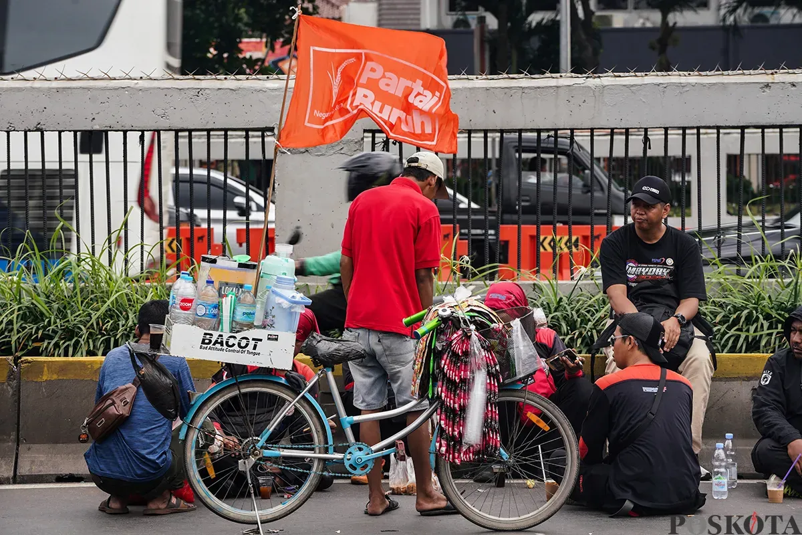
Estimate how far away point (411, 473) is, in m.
13.008
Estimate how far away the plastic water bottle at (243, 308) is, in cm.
1093.0
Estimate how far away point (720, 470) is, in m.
13.055
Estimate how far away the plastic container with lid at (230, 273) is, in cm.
1093.0
